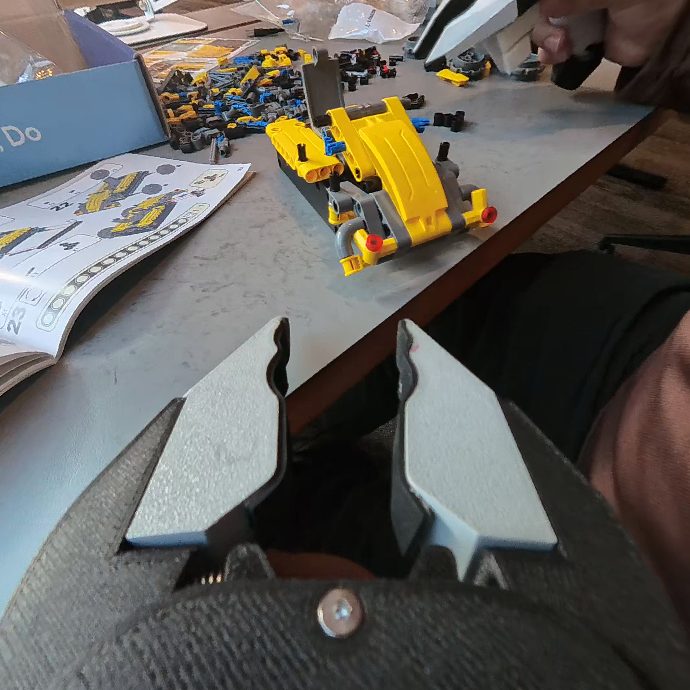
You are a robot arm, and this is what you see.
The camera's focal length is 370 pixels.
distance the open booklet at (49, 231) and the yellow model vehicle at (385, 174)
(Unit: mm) 194
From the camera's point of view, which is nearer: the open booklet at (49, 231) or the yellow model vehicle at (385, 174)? yellow model vehicle
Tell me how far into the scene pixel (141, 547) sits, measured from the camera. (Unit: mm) 60
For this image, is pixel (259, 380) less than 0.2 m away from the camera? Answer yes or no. yes
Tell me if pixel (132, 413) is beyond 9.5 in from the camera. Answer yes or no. no
